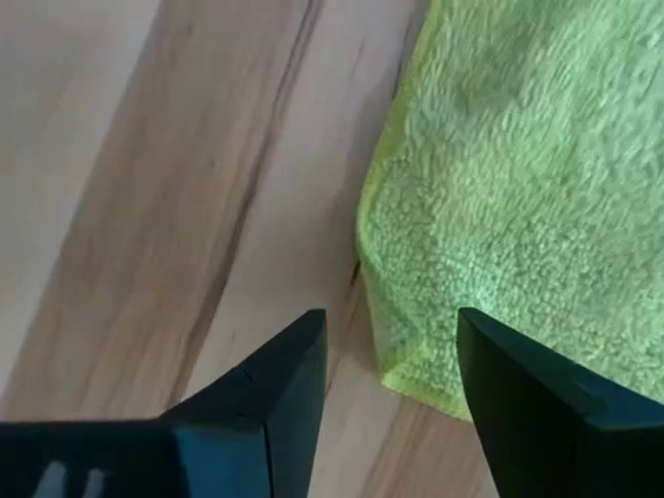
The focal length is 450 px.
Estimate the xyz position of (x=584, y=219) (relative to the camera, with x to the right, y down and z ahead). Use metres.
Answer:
(0.072, -0.008, 0.124)

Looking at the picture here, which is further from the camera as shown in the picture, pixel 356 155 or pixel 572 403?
pixel 356 155

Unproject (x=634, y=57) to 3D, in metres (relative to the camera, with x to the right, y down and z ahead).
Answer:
(0.086, -0.055, 0.124)

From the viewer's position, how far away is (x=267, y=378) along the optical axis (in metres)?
0.07

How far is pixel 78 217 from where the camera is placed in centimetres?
11.9

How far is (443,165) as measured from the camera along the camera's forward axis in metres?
0.12

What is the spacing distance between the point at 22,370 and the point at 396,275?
0.10m

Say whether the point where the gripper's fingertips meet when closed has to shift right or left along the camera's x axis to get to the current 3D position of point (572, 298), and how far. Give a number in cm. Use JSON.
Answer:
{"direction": "right", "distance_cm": 5.3}

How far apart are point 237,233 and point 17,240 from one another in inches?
2.22

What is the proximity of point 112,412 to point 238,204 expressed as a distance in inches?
2.52

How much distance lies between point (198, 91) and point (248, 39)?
0.02 meters

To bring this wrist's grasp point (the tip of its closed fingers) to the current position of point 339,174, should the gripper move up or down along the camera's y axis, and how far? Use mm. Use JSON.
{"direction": "up", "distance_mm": 39}

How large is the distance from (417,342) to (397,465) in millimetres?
34

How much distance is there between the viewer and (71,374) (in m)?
0.12

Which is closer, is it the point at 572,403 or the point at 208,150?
the point at 572,403

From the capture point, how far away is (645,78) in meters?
0.12

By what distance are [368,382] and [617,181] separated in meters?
0.09

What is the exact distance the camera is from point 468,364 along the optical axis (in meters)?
0.10

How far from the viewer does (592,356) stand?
0.406 ft

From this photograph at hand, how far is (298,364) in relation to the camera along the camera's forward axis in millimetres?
74

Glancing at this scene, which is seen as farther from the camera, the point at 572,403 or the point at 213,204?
the point at 213,204

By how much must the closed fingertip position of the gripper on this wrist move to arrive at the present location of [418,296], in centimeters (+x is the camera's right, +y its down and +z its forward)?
(0.8, -0.6, 1.4)

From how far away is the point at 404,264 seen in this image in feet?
0.40

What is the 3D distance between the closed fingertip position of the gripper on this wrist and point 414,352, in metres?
0.02

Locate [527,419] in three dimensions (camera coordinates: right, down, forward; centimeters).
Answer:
(3.2, 2.8, 7.1)
